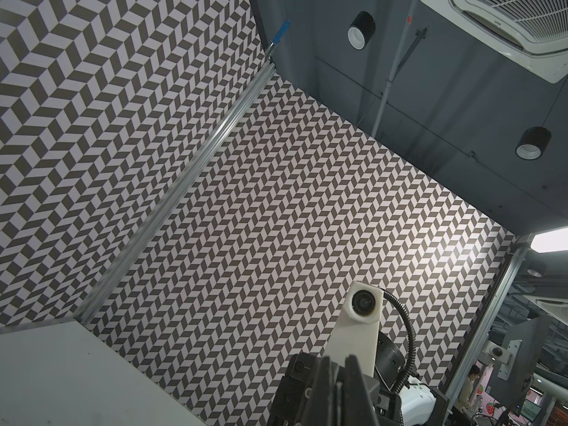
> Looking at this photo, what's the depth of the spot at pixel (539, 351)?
About 43.1cm.
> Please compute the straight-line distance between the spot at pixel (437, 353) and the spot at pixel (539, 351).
About 25.2cm.
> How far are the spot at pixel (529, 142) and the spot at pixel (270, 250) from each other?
About 192.3cm.
